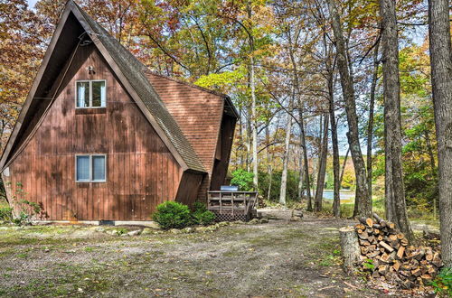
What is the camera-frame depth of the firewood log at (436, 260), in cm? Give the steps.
Edge pixels: (434, 252), (439, 267)
True span across the view ≈ 29.8 cm
Span in pixels = sqrt((439 - 434)^2 + (267 - 252)^2) = 16 px
Focal length ≈ 330 px
Distance from the camera = focal length * true span / span in pixels = 330 * 29.8 / 16 = 614.6 cm
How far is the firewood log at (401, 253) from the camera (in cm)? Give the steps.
Edge pixels: (402, 246), (398, 258)
True span across the view ≈ 24.8 cm
Span in pixels = sqrt((402 - 398)^2 + (258 - 246)^2) = 13 px
Distance from the camera = focal length * true span / span in pixels = 330 * 24.8 / 13 = 629.5 cm
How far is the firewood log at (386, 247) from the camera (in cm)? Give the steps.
Edge pixels: (379, 241), (393, 251)
True span across the view ≈ 32.5 cm
Span in pixels = sqrt((393 - 379)^2 + (251 - 241)^2) = 17 px
Distance from the camera = focal length * true span / span in pixels = 330 * 32.5 / 17 = 630.9 cm
